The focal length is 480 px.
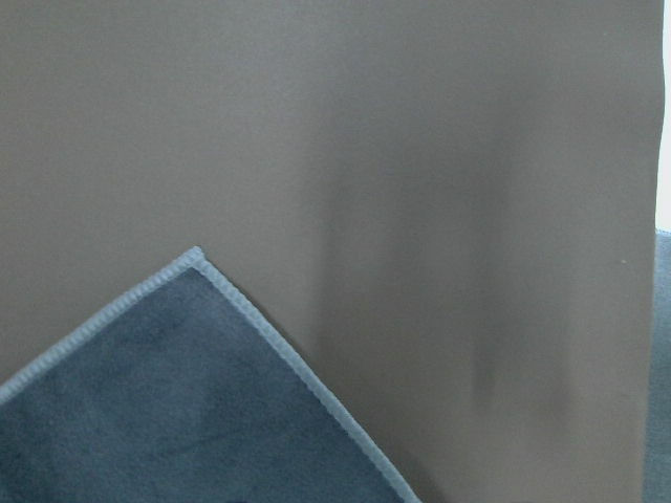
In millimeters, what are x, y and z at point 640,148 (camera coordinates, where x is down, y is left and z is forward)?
(-51, -152, 243)

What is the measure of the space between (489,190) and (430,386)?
9.5cm

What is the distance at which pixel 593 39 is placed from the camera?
250mm

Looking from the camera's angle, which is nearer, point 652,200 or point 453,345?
point 453,345

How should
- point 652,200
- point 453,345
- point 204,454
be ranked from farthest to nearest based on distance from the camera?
point 652,200, point 453,345, point 204,454

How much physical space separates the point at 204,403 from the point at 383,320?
8.3 centimetres

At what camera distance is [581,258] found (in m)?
0.23

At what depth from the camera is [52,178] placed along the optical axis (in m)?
0.21

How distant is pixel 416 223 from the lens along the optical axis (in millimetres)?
224

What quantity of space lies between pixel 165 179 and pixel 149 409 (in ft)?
0.32

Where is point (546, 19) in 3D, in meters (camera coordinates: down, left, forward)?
(-0.119, -0.108, 0.249)

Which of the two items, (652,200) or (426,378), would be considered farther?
(652,200)

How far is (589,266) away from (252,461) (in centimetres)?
17.6

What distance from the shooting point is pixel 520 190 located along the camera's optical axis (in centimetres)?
23.2

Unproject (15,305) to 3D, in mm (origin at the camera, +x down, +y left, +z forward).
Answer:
(23, 133, 200)

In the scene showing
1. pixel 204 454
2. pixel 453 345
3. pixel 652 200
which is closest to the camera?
pixel 204 454

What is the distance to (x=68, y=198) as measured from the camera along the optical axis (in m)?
0.21

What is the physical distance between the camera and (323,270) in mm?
216

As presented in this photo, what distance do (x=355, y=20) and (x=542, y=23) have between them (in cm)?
9.7

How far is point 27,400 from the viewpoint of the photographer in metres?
0.19

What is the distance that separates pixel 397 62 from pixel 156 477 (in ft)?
0.70

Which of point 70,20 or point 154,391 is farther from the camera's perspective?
point 70,20

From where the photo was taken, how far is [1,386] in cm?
19.2
